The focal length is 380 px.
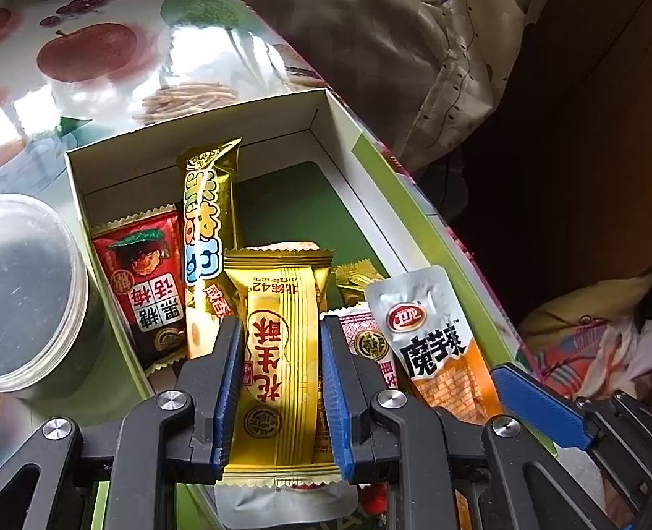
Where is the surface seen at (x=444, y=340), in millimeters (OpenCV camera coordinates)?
(53, 34, 161)

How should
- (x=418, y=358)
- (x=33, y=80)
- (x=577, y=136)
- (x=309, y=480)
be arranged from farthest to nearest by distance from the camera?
(x=577, y=136) > (x=33, y=80) > (x=418, y=358) > (x=309, y=480)

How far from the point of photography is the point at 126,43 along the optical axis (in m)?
0.224

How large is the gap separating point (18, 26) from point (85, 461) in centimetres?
35.9

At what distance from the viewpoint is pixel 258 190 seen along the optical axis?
0.199m

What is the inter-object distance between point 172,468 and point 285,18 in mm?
550

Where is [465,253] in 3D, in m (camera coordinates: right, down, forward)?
(0.090, -0.006, 0.236)

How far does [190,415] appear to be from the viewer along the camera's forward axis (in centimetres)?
7.6

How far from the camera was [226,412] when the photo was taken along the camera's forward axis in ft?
0.267

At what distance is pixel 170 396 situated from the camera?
7.9 cm

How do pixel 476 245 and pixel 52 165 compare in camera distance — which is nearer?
pixel 52 165

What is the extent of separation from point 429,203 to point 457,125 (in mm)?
329

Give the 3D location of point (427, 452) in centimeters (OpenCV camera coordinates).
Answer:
(2.1, 3.7, 6.8)

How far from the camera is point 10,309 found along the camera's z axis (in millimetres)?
87

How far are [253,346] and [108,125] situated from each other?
17.1cm

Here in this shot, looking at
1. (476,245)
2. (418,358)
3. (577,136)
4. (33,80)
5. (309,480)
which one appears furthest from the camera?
(476,245)

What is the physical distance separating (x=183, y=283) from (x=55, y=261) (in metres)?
0.053

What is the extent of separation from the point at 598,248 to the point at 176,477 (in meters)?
0.887

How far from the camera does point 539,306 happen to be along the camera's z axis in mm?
847

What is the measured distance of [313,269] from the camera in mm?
136

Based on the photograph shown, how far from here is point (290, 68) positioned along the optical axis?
258 millimetres

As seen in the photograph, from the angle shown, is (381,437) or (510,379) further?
(510,379)
